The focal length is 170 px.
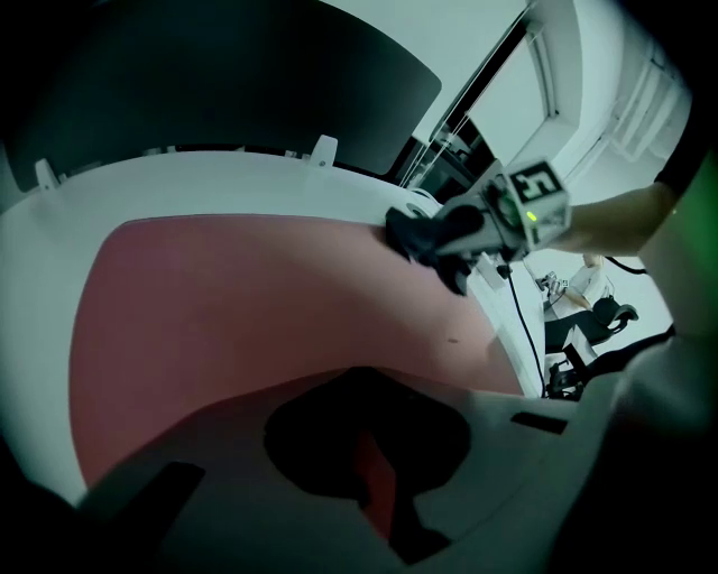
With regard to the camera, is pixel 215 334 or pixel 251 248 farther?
pixel 251 248

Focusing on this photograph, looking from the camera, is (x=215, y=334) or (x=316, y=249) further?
(x=316, y=249)

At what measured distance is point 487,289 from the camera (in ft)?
0.989

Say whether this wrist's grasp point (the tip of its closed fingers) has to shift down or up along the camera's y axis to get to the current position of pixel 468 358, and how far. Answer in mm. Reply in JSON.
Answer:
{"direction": "down", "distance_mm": 26}

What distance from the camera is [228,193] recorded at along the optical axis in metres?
0.142

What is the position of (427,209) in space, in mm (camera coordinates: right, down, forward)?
(177, -205, 410)

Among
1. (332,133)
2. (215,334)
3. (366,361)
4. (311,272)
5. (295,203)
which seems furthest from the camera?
(332,133)

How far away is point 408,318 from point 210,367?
0.153 meters

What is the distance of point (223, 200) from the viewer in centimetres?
13.5

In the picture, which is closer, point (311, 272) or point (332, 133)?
point (311, 272)

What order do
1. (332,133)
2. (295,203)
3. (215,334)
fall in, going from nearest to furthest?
(215,334) → (295,203) → (332,133)

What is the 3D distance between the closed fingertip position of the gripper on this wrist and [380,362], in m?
0.009

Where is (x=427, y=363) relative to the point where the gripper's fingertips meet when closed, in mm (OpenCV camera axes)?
(50, 14, 24)

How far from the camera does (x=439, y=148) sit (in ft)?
1.902

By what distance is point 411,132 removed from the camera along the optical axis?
0.267m

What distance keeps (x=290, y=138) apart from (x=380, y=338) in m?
0.318

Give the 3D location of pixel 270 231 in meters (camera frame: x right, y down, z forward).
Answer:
(-0.082, -0.050, 0.140)

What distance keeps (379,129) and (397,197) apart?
0.479 feet

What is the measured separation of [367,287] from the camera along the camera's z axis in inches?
6.03

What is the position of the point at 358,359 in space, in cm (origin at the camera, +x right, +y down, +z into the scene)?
(-0.2, 5.1, 11.1)

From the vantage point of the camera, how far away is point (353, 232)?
0.194 m

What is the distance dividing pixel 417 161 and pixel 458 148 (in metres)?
0.462

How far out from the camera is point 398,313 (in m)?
0.153

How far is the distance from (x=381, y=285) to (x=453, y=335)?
9.9 cm

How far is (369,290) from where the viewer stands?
0.153 m

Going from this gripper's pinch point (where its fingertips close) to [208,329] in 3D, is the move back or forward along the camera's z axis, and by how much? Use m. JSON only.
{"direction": "back", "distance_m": 0.032}

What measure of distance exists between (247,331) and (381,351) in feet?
0.306
